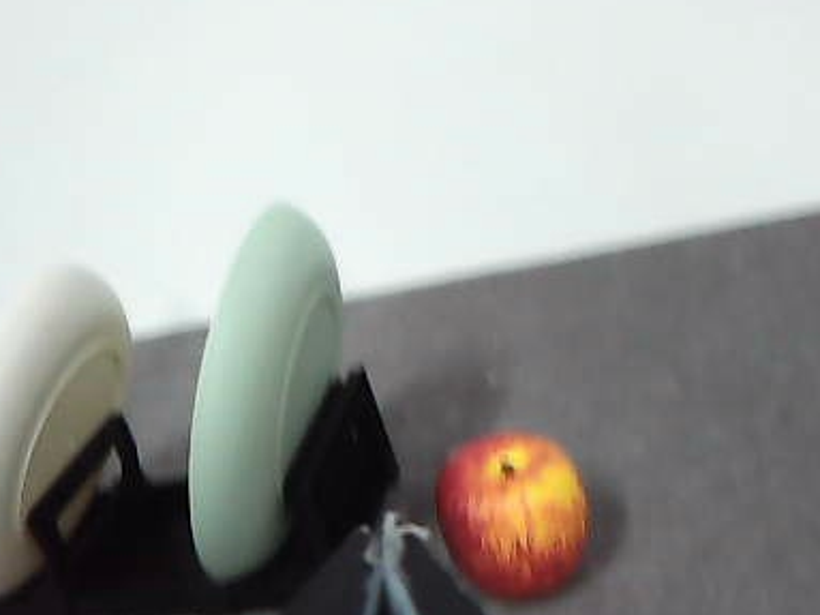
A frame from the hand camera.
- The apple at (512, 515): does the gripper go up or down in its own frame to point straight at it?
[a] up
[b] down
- b
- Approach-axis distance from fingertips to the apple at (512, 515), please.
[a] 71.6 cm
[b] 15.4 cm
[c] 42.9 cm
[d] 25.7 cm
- d
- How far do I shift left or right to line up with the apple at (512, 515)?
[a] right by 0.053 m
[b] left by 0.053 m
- a
